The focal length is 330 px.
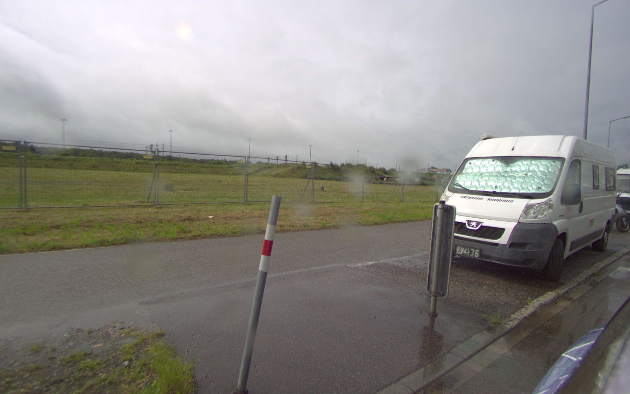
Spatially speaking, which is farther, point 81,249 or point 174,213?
point 174,213

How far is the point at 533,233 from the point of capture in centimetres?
486

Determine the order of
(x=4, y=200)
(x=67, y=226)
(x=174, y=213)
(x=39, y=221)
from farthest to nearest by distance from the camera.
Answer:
(x=4, y=200), (x=174, y=213), (x=39, y=221), (x=67, y=226)

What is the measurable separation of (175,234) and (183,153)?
595cm

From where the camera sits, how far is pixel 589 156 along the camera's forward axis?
6022 millimetres

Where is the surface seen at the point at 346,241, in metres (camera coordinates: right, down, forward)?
(0.80, 1.04, 7.30)

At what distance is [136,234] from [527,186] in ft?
23.2

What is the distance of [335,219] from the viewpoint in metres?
10.1

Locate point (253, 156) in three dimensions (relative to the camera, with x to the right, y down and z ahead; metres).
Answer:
(-2.43, -1.50, 13.70)

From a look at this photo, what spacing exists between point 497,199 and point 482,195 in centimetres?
34

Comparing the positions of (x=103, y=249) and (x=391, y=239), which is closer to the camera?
(x=103, y=249)

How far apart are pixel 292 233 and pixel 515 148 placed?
16.3 feet

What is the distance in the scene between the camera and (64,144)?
9734mm

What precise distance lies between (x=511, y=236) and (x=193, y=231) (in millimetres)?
6013

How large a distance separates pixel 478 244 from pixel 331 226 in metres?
4.32

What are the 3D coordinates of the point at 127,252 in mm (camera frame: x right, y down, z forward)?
(-3068, 949, 5444)

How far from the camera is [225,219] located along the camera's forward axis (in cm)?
886

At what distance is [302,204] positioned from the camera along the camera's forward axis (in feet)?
48.1

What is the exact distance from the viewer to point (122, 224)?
7341 millimetres

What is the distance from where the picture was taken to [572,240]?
5488 mm

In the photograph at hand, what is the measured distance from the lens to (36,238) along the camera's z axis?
578 cm

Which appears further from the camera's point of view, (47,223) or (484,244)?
(47,223)

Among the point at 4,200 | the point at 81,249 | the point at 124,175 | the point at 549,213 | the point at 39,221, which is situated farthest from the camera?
the point at 124,175
